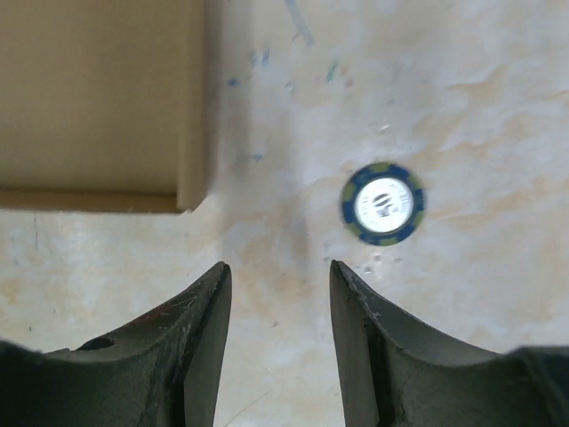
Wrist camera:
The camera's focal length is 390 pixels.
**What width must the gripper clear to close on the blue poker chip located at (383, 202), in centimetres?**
4.1 centimetres or so.

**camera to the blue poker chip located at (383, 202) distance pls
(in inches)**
7.2 inches, roughly.

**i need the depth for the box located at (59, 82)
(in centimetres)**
Depth: 16.7 centimetres.

